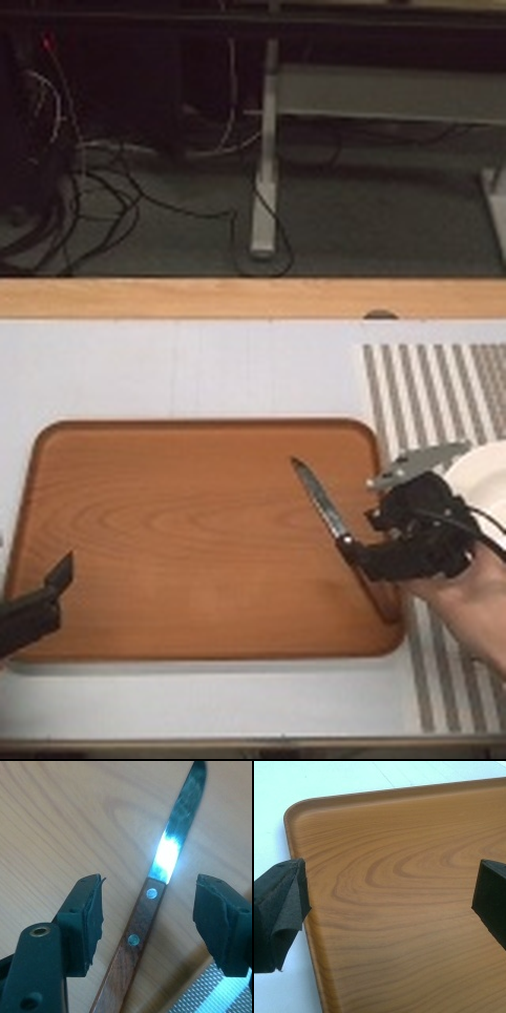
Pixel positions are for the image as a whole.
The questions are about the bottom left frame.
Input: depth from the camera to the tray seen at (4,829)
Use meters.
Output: 0.157 m
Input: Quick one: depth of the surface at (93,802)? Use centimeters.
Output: 15.8 cm
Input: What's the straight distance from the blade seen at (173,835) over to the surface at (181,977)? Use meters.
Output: 0.086 m
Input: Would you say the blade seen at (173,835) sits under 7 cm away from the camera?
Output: Nope
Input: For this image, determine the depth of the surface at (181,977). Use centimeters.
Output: 12.4 cm
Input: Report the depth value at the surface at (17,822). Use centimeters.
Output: 15.8 cm
